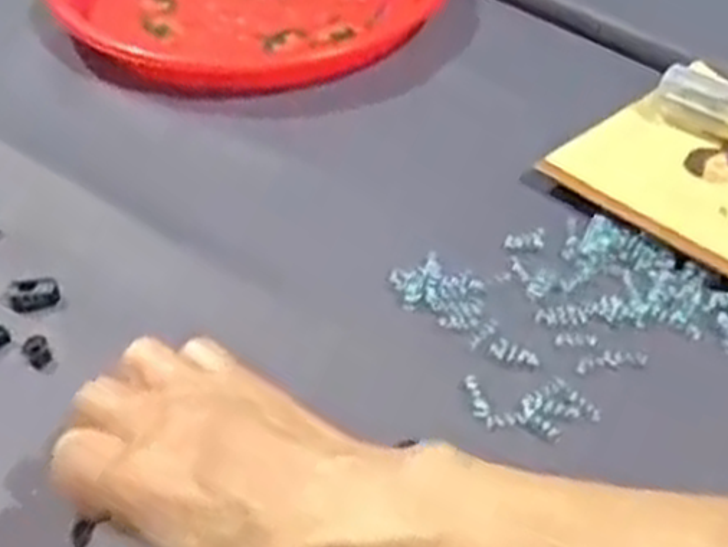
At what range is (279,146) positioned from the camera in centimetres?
62.3

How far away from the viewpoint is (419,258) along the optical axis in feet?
1.840

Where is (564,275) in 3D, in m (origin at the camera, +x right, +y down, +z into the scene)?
(0.097, 0.001, 0.554)

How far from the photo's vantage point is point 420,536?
1.136 feet

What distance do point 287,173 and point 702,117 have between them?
8.85 inches

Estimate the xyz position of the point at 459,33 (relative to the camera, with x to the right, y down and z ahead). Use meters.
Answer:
(0.066, -0.166, 0.796)

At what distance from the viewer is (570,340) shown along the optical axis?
519 mm

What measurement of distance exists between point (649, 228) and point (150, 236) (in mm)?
248

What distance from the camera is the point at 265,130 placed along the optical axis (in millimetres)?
633

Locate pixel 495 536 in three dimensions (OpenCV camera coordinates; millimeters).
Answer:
(39, 78, 346)

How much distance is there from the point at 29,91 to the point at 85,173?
0.328 feet

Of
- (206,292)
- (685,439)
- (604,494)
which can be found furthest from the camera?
(206,292)

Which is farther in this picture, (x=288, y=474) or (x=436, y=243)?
(x=436, y=243)

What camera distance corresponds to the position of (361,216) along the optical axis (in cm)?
56.9

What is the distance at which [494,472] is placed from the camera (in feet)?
1.203

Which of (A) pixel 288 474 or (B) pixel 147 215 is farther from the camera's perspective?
(B) pixel 147 215

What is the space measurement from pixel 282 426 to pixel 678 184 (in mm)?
290

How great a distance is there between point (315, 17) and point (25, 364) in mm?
333

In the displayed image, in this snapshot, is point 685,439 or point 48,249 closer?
point 685,439

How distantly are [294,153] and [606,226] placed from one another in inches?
6.64

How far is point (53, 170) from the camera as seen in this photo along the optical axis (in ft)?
2.073

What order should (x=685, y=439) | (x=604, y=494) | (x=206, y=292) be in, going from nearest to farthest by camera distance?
(x=604, y=494) < (x=685, y=439) < (x=206, y=292)

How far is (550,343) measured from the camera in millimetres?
519
